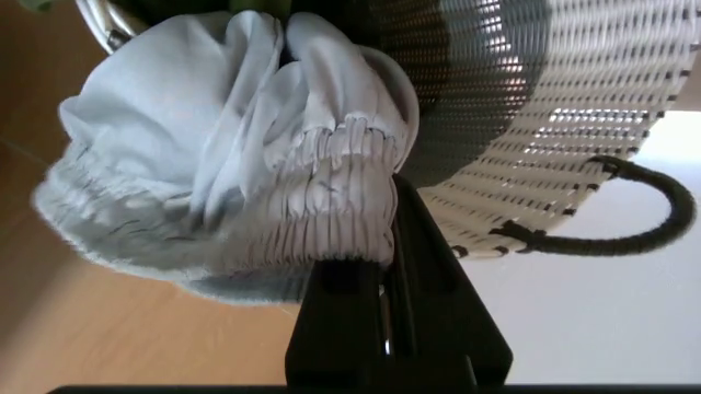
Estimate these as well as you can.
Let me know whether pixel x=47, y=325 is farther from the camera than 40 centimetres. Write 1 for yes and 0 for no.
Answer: 1
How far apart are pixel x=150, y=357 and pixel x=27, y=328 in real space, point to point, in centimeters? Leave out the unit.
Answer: 17.4
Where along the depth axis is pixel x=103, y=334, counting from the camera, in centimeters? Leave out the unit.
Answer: 54.8
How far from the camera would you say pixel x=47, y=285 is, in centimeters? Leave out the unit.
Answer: 50.0
